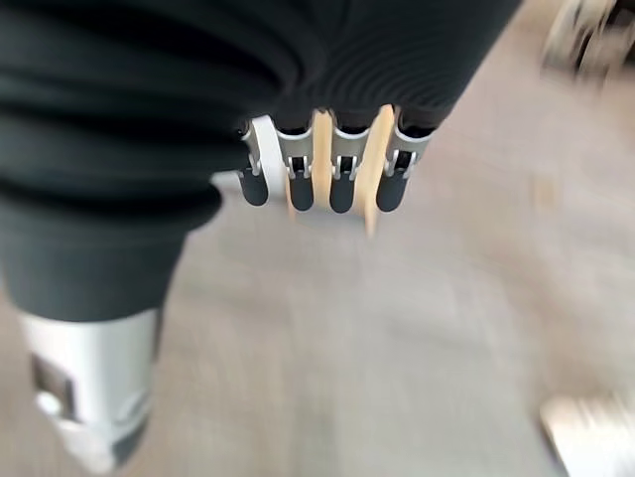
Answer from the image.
**Question:** The surface at (265,57) and the surface at (126,425): distance?
**Answer:** 11.1 cm

**Question:** How far do you reckon the surface at (399,81) is from the surface at (443,54)?
**Answer:** 1.0 cm

**Question:** How long would a straight line from the surface at (94,363) to the surface at (54,209) be?
**Answer:** 4.5 cm

**Question:** Tell which is farther away: the surface at (316,37) or the surface at (94,363).
**Answer:** the surface at (94,363)

**Question:** Out of the surface at (126,425) and the surface at (54,209), which one is the farther away?
**Answer:** the surface at (126,425)

**Question:** From the viewpoint of this shot, is the surface at (399,81) under 4 cm away? (yes/no)
**Answer:** no

**Question:** What's the depth of the surface at (443,54) in this frame?
**Answer:** 6.6 cm

**Question:** Distance of the surface at (265,57) from the lens?
**Answer:** 5.5 cm

